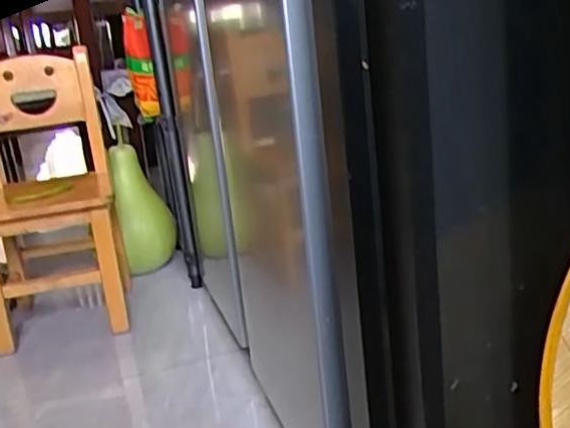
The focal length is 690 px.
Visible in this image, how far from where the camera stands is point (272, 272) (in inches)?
63.90

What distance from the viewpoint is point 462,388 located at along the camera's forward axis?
70.0 cm

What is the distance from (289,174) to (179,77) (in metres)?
0.289

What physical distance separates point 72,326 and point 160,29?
0.642 metres

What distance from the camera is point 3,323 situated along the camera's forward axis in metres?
1.353

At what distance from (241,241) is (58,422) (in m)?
0.592

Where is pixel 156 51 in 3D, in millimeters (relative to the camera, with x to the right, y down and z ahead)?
(-265, -333, 1417)

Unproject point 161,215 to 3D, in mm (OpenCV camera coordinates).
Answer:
(-297, 4, 1652)

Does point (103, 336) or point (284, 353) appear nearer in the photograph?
point (103, 336)

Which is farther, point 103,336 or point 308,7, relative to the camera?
point 103,336

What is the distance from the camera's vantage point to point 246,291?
5.587ft

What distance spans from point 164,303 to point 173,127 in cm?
41.7

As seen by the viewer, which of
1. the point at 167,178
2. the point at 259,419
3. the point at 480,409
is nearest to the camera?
the point at 480,409

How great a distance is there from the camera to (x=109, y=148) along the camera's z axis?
1517mm

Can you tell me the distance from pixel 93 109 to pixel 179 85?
0.207m

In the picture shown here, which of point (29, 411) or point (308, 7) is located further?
point (29, 411)

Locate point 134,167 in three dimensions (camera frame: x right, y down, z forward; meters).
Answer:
(-0.354, -0.110, 1.629)

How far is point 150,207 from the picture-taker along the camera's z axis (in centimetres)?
163.4

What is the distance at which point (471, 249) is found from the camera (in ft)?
2.146

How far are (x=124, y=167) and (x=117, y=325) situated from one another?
38.0 cm

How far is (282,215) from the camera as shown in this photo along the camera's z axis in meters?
1.480

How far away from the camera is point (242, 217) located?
164.2cm

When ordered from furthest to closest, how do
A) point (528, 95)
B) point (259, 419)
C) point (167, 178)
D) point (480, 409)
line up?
1. point (167, 178)
2. point (259, 419)
3. point (480, 409)
4. point (528, 95)
